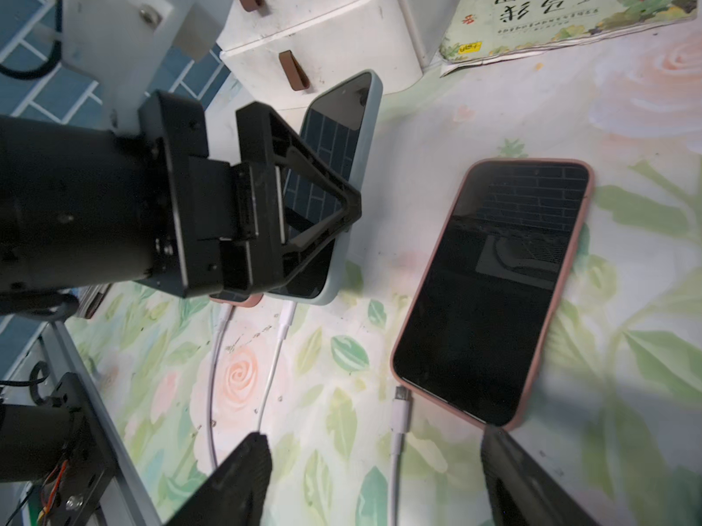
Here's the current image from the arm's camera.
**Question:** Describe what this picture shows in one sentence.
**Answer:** A black robot gripper is by a phone in a light blue case, with a phone in a pink case lying nearby on a floral-covered table with white charging cables.

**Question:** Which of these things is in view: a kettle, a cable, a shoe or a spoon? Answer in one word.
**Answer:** cable

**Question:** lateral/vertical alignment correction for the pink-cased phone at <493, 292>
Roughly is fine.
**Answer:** The move is 0.07 m to the right and 0.00 m up.

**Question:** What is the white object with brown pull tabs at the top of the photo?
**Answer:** a small set of drawers

